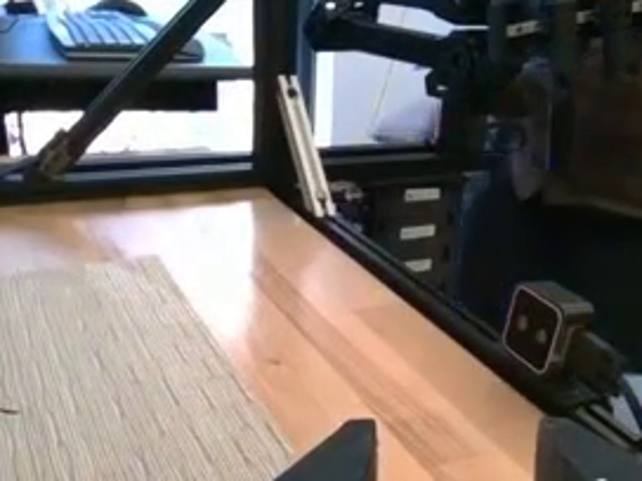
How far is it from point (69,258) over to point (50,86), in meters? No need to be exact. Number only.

0.63

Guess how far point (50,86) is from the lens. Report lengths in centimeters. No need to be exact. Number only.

116

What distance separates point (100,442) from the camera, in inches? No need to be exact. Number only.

15

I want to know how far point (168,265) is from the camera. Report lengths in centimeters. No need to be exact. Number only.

61

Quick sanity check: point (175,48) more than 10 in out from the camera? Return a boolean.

True

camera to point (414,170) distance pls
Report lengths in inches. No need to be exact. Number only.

35

